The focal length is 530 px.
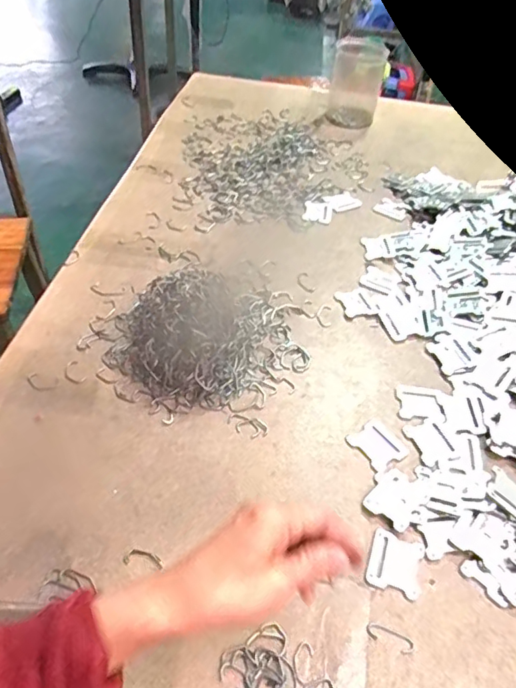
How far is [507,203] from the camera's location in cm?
80.9

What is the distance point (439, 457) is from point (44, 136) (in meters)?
2.669

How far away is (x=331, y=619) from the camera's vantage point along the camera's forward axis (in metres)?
0.428

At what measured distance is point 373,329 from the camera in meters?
0.671

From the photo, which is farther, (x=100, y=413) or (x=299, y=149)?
(x=299, y=149)

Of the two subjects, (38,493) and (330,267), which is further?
(330,267)

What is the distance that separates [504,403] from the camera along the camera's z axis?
22.91 inches

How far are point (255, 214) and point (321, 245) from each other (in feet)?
0.410

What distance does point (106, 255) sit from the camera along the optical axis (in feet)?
2.418

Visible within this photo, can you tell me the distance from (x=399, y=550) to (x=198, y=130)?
0.831 meters

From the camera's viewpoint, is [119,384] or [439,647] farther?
[119,384]

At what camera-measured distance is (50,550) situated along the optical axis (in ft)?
1.495

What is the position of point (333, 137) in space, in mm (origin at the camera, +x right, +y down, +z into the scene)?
(148, -405, 1045)

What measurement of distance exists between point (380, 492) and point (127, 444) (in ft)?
0.820

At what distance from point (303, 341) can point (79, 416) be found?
0.882 feet

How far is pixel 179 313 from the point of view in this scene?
0.574 metres

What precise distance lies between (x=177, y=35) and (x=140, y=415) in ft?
7.899

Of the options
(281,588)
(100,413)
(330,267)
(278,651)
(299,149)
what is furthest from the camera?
(299,149)

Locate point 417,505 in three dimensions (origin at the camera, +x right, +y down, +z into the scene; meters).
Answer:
(0.147, 0.149, 0.494)

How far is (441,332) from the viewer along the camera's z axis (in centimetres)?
66.3

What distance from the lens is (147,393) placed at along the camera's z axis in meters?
0.574

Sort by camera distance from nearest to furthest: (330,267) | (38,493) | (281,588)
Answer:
(281,588)
(38,493)
(330,267)

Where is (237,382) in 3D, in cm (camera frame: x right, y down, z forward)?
(-2.2, 4.2, 58.4)
